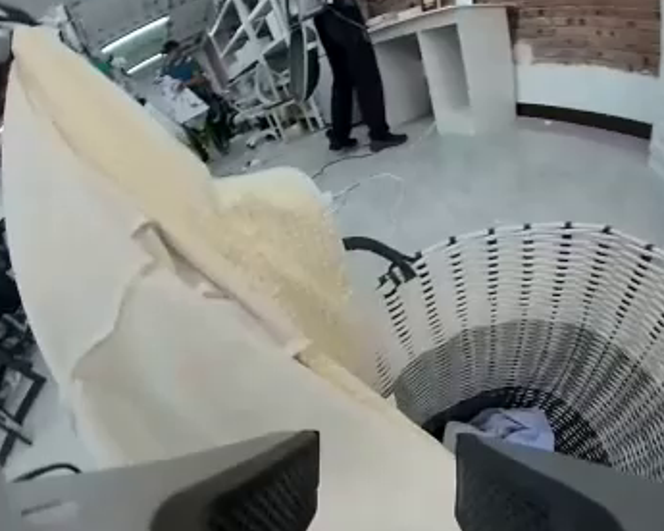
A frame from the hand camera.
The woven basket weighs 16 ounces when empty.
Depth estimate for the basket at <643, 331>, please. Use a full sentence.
Seen from the camera, the basket at <643, 331> lies at a depth of 18.9cm.
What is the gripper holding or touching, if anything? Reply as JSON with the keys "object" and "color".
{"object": "cloth", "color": "cream"}
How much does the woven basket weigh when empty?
16 ounces
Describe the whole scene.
A large cream cloth stretches up from the gripper across the left side of the view, next to a woven basket with some light-colored fabric inside. Behind them, a person in dark trousers and dark shoes stands near a white desk-like unit, and another person is further back on the left. Part of a brick-patterned wall is visible at the top right.
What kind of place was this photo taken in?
It is an indoor workspace with a pale, smooth floor and furniture in the background.
